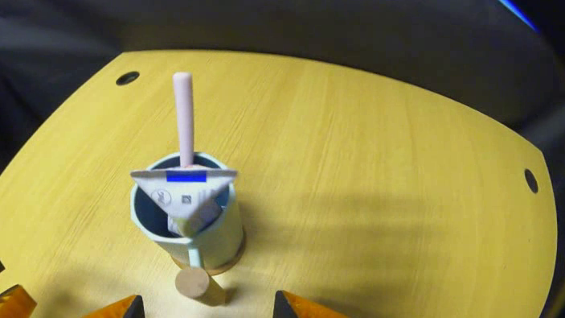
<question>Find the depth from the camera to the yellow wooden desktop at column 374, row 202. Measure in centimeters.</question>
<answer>31</answer>
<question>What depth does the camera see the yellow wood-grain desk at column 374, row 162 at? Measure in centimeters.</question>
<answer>35</answer>
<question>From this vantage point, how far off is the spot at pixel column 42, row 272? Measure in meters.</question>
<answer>0.20</answer>
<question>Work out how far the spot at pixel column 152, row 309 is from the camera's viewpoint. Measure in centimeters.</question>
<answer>21</answer>
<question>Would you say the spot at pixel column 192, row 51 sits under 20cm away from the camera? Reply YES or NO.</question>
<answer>NO</answer>
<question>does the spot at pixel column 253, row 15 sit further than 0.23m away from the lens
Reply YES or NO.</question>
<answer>YES</answer>
